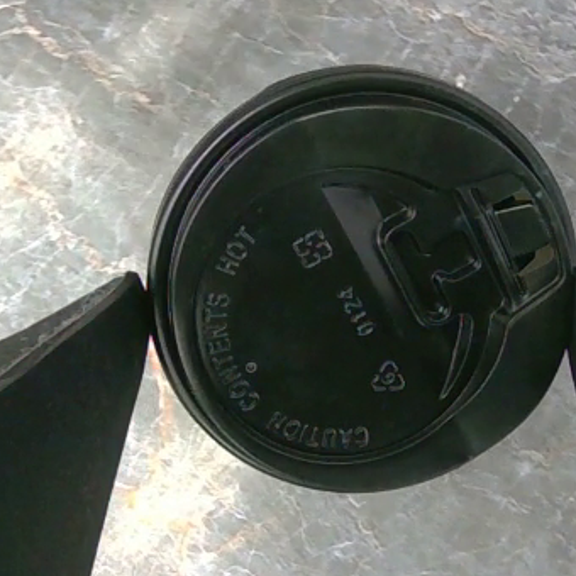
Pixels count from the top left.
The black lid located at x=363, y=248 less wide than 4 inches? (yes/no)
Yes
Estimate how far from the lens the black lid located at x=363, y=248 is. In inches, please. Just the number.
6
